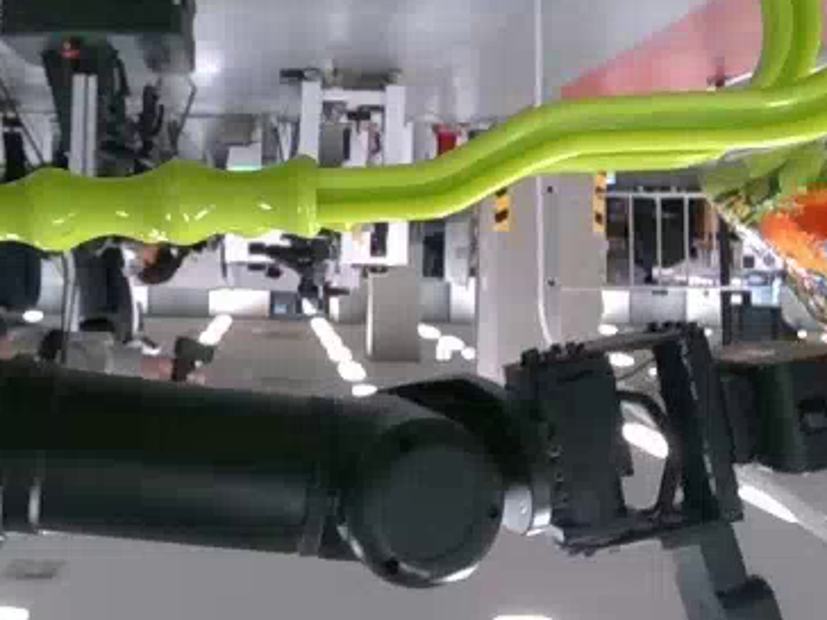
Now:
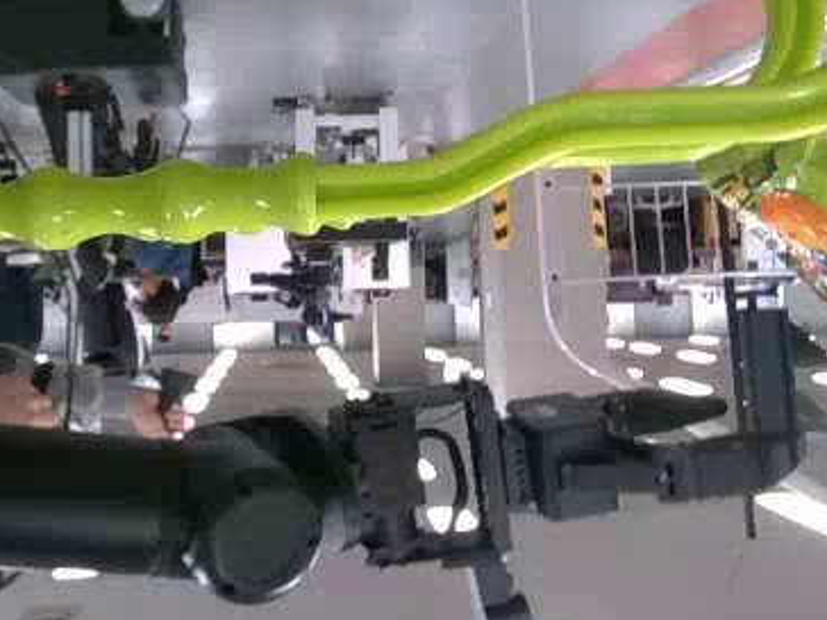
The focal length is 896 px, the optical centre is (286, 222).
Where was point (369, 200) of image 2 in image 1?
moved
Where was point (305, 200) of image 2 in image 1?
moved
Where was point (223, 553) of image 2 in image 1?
moved
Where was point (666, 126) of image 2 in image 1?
moved
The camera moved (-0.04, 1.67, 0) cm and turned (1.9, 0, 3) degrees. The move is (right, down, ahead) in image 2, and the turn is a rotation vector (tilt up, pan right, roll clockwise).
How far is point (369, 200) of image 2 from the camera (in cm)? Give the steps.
In image 1: it moved, so can't triangulate
Depth ≈ 18.1 cm
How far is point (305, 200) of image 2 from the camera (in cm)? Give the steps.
In image 1: it moved, so can't triangulate
Depth ≈ 17.3 cm
